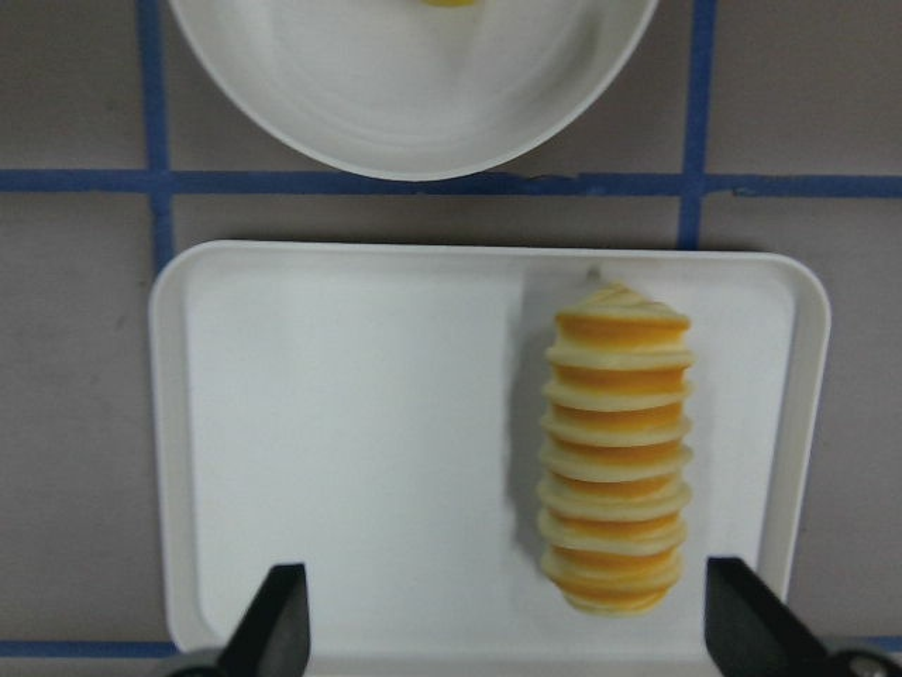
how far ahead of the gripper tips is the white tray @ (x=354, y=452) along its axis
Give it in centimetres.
15.9 cm
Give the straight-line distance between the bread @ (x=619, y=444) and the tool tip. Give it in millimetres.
125 mm
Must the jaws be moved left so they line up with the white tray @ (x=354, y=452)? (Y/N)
Y
